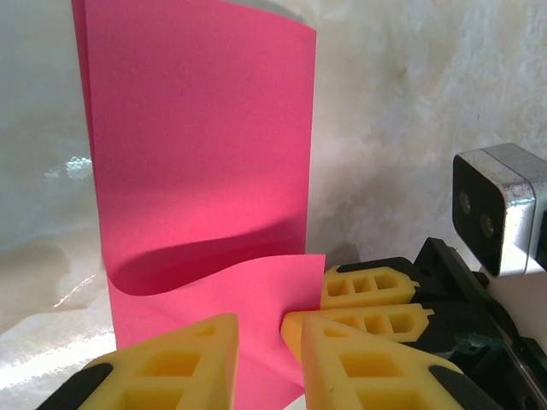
Looking at this photo, what's the depth of the surface at (76, 183) in cm?

The distance from the camera to the surface at (76, 183) comes out to 11.1 cm.

Taking 30 cm as the threshold, is the surface at (98, 215) beyond it from the camera?

No

Measure how far the surface at (66, 150) and the surface at (480, 220) are from each other. [cm]

The straight-line distance between the surface at (66, 150) and the surface at (480, 220) is 14.6 cm.

distance from the surface at (177, 150) to the surface at (76, 183) in cm?

The surface at (177, 150) and the surface at (76, 183) sit about 3.7 cm from each other.

For the surface at (66, 150) and the surface at (177, 150), which is farther from the camera?

Looking at the surface at (66, 150) and the surface at (177, 150), the one further back is the surface at (177, 150).

At what distance from the camera does the surface at (425, 63) appear in cm?

The surface at (425, 63) has a depth from the camera of 21.7 cm.

